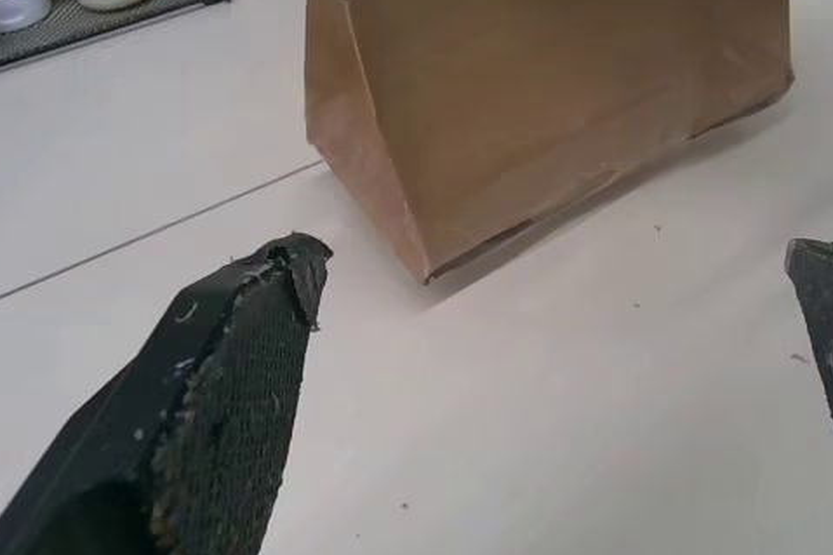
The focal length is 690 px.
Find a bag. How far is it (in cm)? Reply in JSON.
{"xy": [494, 73], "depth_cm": 25.4}
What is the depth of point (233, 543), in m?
0.069
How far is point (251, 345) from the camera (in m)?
0.076
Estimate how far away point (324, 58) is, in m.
0.252
